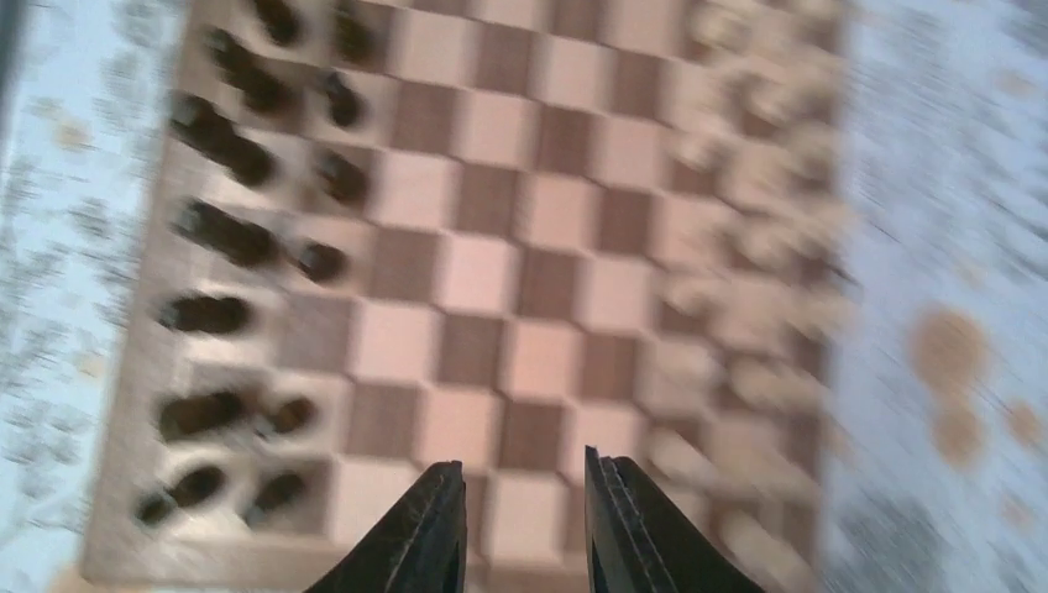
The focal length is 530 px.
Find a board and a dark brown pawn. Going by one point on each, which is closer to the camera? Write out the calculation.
Board: at (548, 320), depth ≈ 21.7 cm
Dark brown pawn: at (344, 179), depth ≈ 19.2 cm
Depths: 19.2 < 21.7
Closer to the camera: dark brown pawn
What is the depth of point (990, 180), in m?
0.281
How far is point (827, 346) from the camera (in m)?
0.236
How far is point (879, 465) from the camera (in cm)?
25.9
